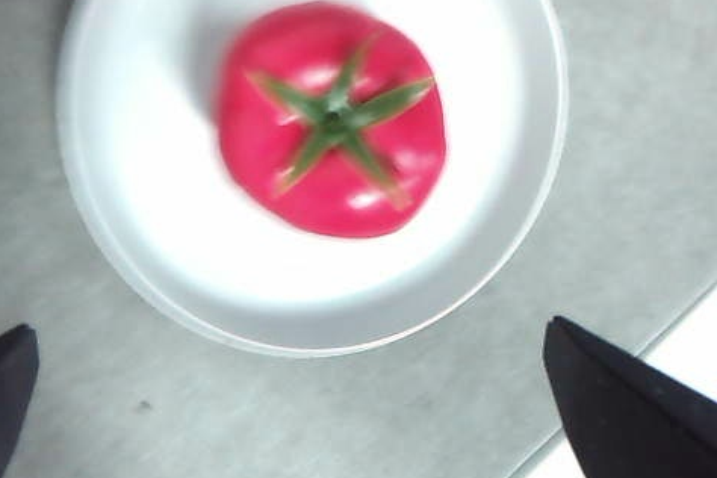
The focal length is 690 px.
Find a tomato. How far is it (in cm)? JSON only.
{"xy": [329, 117], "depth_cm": 20.2}
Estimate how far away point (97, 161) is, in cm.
25.2
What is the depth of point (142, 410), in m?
0.289
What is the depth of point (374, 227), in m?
0.223
